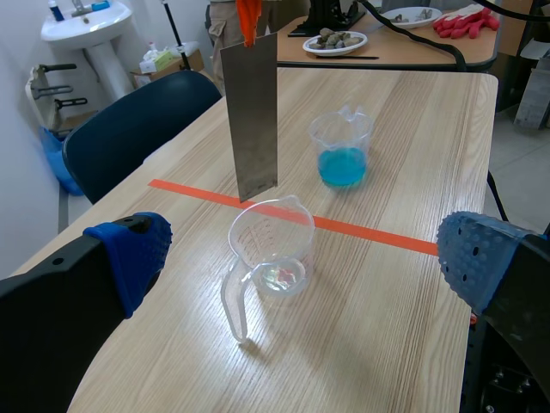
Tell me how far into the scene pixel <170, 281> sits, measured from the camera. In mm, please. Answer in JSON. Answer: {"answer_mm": 446}
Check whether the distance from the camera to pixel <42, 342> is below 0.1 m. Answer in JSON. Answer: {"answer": true}
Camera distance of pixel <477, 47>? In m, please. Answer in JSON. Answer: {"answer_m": 0.820}
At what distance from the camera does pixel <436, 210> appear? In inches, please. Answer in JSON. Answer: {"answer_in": 18.1}
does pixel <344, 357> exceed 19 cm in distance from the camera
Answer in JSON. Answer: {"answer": true}
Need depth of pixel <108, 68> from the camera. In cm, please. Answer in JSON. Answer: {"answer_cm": 225.1}
